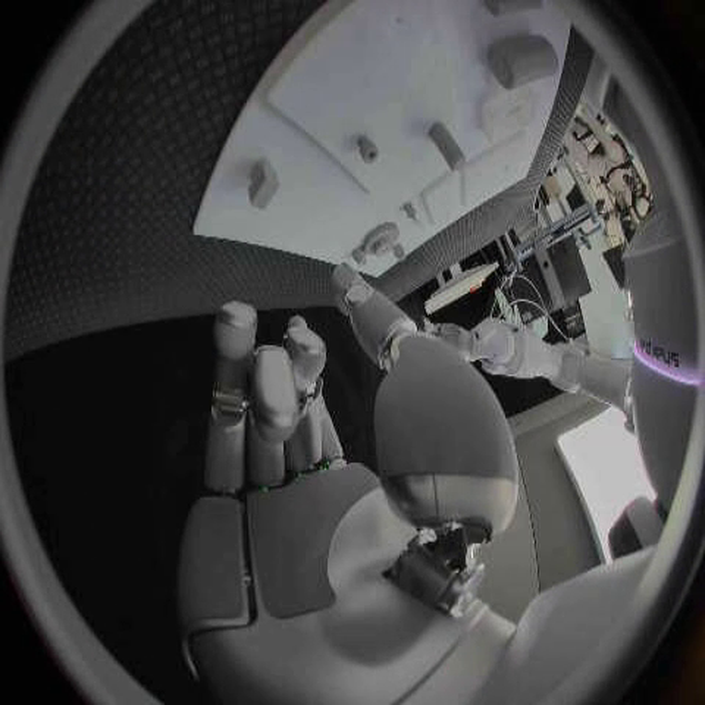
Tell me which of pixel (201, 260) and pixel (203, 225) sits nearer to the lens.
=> pixel (203, 225)
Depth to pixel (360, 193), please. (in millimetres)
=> 189
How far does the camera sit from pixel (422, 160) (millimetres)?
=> 161
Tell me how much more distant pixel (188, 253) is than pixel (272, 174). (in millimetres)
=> 36
